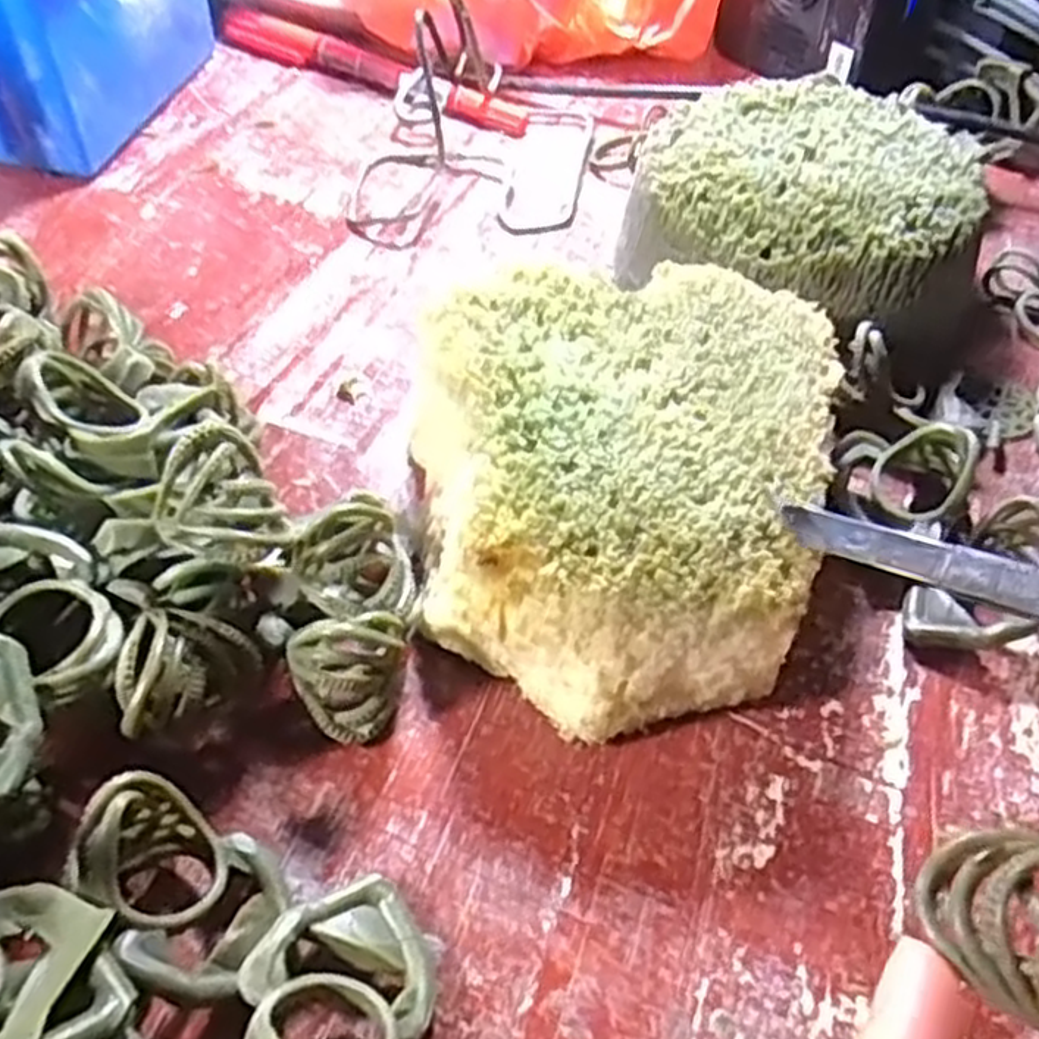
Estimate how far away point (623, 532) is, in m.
0.213
